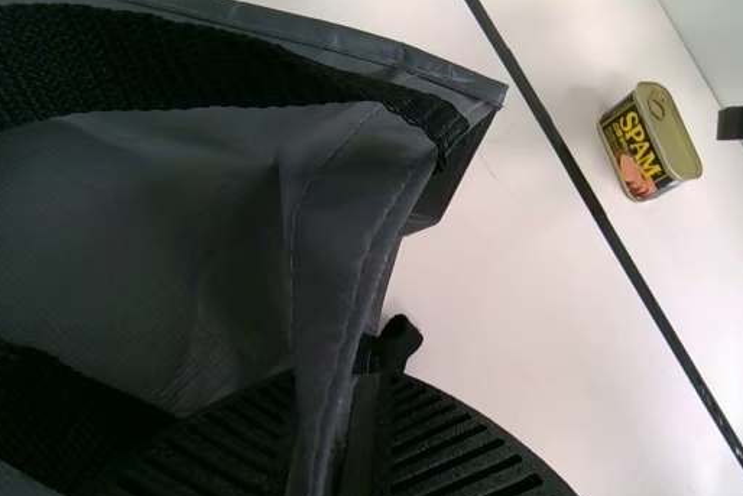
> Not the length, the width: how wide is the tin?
6 cm.
